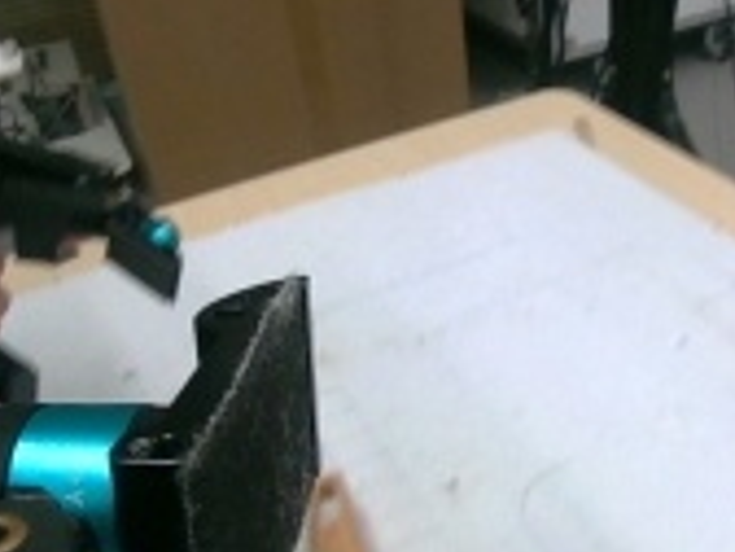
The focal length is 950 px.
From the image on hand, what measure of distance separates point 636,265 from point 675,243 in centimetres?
3.4

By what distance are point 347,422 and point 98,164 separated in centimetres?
17.2

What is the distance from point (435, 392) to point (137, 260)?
0.561 ft

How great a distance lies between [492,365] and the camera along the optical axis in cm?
50.7

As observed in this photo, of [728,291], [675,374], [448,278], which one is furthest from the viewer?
[448,278]

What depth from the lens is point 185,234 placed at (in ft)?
2.32

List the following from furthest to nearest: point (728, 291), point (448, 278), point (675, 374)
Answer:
point (448, 278) → point (728, 291) → point (675, 374)

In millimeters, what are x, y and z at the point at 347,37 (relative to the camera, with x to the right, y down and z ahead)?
(-35, -502, 2045)

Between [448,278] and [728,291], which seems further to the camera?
[448,278]

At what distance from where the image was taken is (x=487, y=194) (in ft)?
2.20

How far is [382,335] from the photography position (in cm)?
54.8

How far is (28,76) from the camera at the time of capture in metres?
2.33

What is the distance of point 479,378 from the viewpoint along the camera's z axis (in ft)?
1.64

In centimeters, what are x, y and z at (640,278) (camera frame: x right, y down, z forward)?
(16.4, 0.1, 55.6)

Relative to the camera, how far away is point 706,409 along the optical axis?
1.482ft

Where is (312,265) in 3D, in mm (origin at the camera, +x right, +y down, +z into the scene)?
(-33, -6, 626)

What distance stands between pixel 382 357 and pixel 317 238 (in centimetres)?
14.5

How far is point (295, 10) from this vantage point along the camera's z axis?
198.2 cm

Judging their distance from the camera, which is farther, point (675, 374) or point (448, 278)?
point (448, 278)

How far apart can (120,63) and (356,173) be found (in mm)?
1328

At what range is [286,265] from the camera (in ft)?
2.07

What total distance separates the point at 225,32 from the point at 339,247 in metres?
1.43
